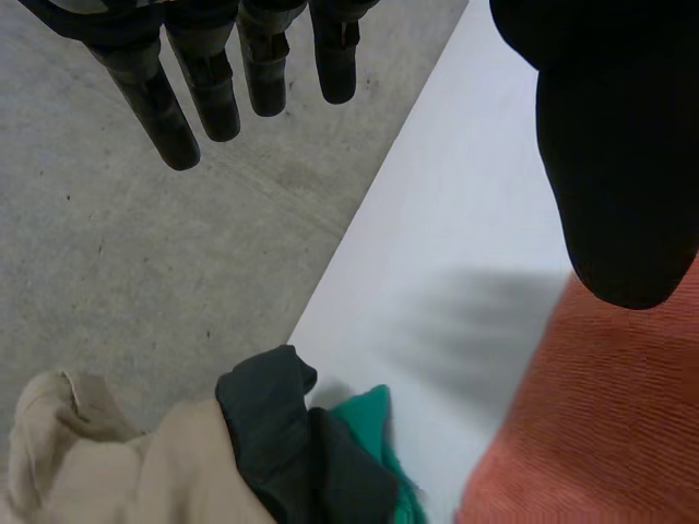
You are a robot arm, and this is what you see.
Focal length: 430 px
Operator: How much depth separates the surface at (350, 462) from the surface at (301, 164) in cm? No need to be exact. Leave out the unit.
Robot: 36
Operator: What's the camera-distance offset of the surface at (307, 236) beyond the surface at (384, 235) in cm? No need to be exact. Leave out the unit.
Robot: 12
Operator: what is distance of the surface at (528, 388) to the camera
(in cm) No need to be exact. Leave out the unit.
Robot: 21
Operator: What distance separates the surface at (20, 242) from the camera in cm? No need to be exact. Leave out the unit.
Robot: 48
